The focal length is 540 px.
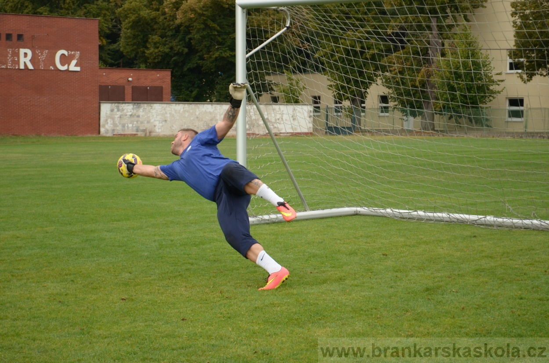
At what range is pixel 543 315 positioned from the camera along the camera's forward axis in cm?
421

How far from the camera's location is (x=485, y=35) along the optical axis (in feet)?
36.0

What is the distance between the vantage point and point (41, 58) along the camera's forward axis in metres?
31.2

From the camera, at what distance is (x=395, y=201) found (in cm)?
1013

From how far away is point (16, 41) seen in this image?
30594mm

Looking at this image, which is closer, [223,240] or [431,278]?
[431,278]

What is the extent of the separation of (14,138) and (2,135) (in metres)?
1.79

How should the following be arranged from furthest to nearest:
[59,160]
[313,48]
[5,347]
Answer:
[59,160] > [313,48] > [5,347]

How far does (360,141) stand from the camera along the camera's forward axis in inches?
472

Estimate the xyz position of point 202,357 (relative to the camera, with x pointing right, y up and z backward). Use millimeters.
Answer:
(-470, -1158, -3525)

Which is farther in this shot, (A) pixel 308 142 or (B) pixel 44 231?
(A) pixel 308 142

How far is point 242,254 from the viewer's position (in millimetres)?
5199

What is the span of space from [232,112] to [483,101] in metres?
11.9

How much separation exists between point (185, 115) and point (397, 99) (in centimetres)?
2206

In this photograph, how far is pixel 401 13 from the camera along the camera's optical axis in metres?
12.7

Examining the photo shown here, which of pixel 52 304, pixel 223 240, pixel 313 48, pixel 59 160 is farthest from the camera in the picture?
pixel 59 160

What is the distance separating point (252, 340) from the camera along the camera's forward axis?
3793mm

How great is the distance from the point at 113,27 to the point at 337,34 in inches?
1876

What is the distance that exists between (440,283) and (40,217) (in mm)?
6383

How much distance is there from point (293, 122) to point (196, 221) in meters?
6.66

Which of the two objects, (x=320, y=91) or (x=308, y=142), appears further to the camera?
(x=308, y=142)

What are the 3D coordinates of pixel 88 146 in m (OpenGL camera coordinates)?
(-8.69, 1.63, -25.16)

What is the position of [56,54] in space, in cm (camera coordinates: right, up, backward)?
(-1278, 745, -3153)
